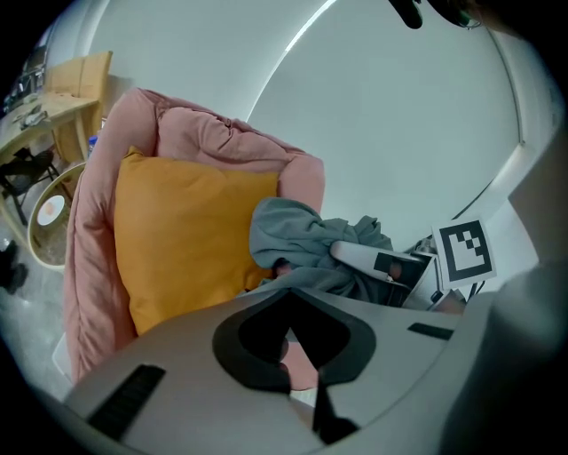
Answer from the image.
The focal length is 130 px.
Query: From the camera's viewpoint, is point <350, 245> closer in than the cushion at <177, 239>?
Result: Yes
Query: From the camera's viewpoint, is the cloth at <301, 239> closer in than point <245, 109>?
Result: Yes
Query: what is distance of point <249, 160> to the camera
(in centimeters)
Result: Approx. 34.4cm
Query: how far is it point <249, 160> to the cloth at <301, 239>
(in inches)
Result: Approx. 11.2in
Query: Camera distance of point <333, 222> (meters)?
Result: Approx. 0.188m
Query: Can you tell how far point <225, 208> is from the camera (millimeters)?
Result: Approx. 256mm
